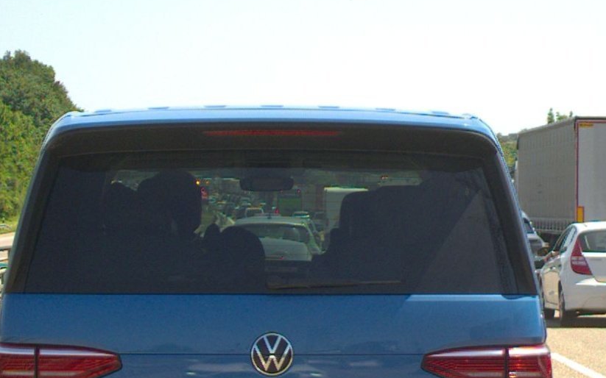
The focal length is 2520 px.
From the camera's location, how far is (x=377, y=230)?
7763mm

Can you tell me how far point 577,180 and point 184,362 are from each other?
58.1 m

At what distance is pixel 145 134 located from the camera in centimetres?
773

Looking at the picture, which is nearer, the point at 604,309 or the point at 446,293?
the point at 446,293

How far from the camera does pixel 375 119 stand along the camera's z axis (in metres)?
8.37

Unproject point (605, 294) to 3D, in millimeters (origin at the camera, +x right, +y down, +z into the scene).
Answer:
(4184, 1452, 34818)

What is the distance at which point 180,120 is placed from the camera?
26.7ft

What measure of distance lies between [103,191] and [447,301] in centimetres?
112

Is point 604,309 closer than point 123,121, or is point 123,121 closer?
point 123,121

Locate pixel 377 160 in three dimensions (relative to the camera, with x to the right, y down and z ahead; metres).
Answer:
(0.23, -0.09, 7.76)

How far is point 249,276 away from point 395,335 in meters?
0.69

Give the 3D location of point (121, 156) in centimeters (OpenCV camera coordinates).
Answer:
(-56, -10, 781)

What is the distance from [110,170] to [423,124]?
1007mm

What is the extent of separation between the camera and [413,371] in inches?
303

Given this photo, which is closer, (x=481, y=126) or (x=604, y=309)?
(x=481, y=126)

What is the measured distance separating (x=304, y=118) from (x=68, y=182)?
30.7 inches

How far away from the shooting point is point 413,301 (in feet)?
25.2

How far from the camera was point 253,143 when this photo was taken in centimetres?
775

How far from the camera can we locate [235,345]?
771 centimetres

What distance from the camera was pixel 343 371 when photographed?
7.67 metres

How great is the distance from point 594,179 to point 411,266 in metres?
53.5
